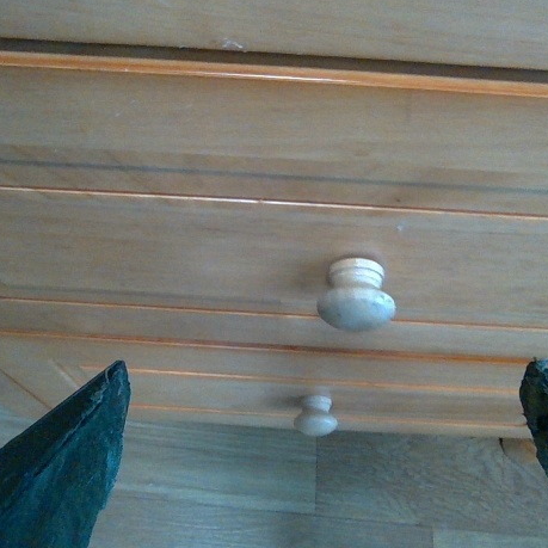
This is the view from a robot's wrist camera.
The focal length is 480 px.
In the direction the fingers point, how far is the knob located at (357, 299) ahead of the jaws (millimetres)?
43
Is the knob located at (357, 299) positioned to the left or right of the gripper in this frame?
right
